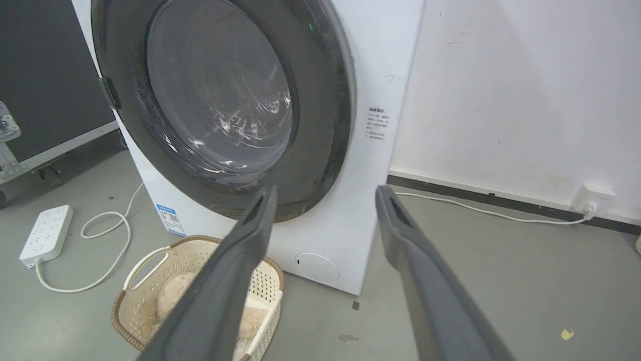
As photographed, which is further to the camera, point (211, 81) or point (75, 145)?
point (75, 145)

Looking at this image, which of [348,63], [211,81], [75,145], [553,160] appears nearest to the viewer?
[348,63]

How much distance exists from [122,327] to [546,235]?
118.0cm

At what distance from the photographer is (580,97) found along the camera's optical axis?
66.5cm

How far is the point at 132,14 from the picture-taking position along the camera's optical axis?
0.38 meters

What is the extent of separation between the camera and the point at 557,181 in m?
0.81

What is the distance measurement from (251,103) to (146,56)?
208 mm

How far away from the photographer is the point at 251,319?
0.52 meters

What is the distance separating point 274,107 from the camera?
0.44m

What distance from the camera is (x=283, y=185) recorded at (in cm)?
42.8

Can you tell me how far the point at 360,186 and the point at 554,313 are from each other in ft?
2.12

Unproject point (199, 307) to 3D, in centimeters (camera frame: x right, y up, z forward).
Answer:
(-3.0, -3.2, 6.0)

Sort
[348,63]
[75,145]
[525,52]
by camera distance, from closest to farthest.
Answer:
[348,63], [525,52], [75,145]

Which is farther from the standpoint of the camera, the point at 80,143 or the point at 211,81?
the point at 80,143

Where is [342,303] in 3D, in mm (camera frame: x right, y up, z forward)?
(58, -320, 622)

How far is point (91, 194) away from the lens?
95.2cm

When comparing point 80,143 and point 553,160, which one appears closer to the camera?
point 553,160

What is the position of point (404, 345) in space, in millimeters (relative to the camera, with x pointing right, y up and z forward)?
(191, -378, 540)

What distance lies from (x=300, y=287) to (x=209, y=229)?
28.8 cm

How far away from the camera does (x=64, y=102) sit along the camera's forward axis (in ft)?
3.02

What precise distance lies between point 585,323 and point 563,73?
0.66 meters

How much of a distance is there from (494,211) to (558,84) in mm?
450

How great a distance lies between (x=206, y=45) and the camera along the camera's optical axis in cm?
42.4
